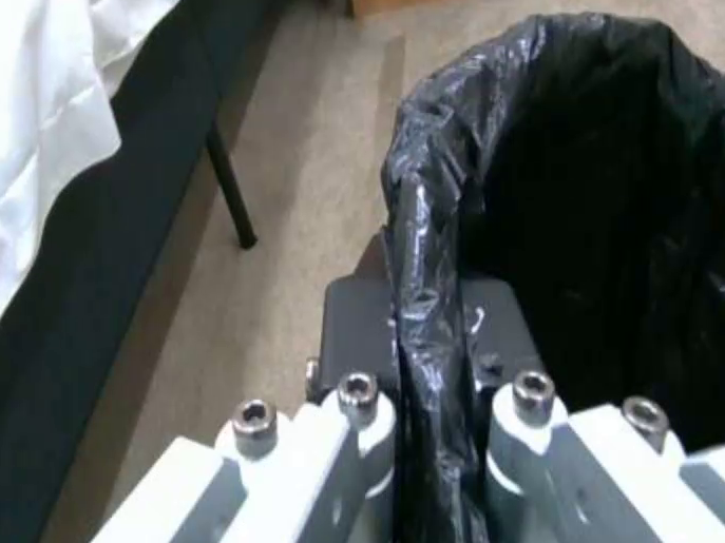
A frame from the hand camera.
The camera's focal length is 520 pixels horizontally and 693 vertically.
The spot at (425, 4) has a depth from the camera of 1209 mm.
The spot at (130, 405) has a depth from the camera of 684 mm.
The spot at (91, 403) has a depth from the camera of 410 mm.
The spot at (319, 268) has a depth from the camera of 761 mm.
